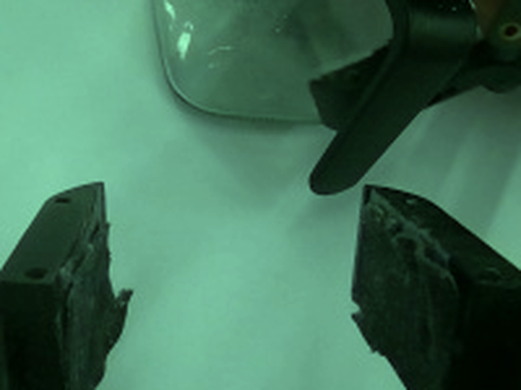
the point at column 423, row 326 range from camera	9 cm.
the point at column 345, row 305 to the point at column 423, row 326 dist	8 cm.
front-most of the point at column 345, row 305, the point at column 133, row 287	The point at column 133, row 287.
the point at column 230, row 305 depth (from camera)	16 cm.
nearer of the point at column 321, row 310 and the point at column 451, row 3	The point at column 451, row 3.
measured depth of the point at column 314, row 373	16 cm.
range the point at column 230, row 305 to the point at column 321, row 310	3 cm.
